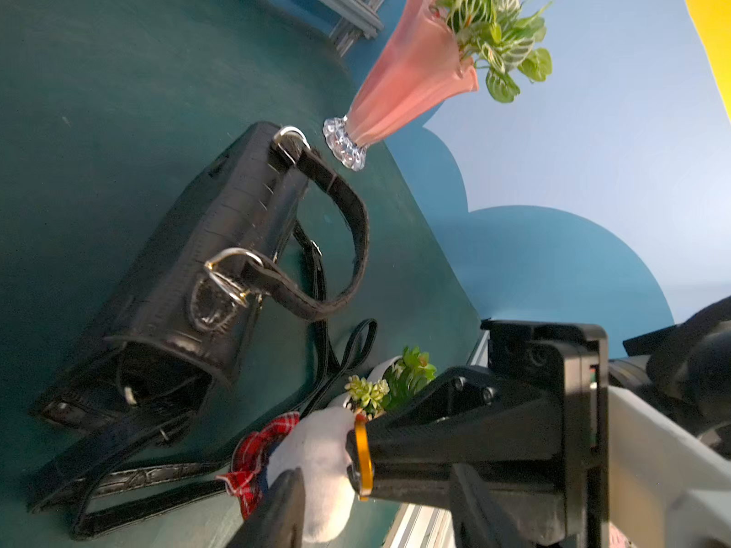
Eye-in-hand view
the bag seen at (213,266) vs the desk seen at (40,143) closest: The bag.
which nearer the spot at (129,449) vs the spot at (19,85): The spot at (129,449).
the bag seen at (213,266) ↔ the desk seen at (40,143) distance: 20.2 centimetres.
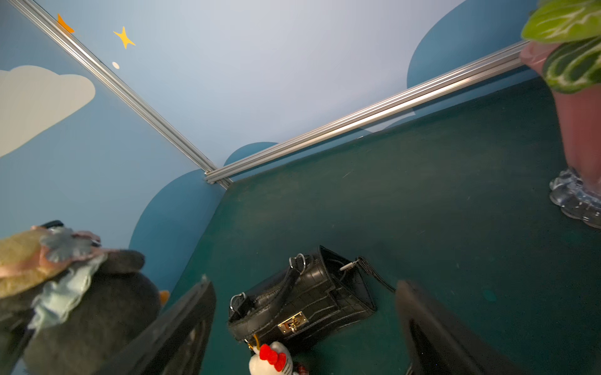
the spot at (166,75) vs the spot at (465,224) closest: The spot at (465,224).
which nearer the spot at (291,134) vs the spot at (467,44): The spot at (467,44).
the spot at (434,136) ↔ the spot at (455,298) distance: 32.8 centimetres.
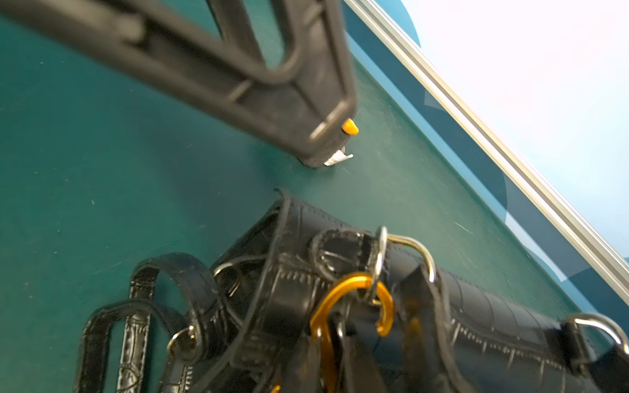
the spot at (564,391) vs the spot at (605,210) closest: The spot at (564,391).
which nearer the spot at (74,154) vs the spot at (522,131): The spot at (74,154).
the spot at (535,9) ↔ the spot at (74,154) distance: 59.2 centimetres.
